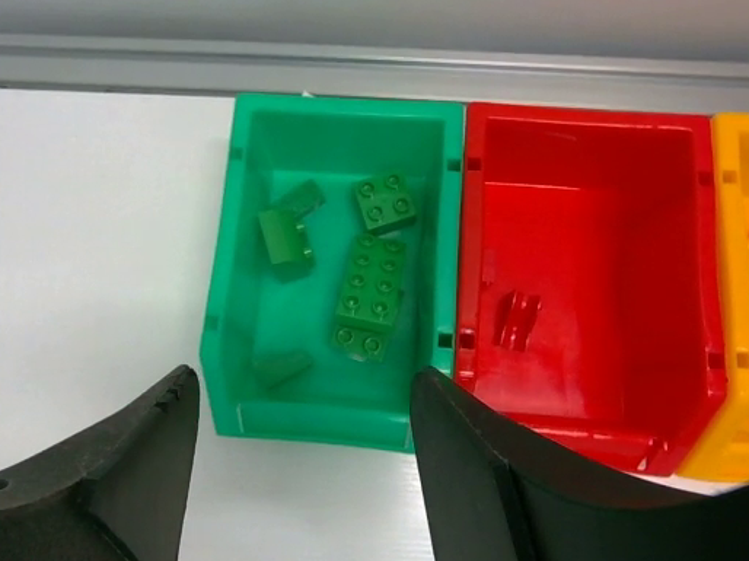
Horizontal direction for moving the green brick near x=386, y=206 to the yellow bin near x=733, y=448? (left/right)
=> Right
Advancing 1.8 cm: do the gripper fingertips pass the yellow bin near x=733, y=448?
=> No
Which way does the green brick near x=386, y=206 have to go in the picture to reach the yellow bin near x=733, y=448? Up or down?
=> Down
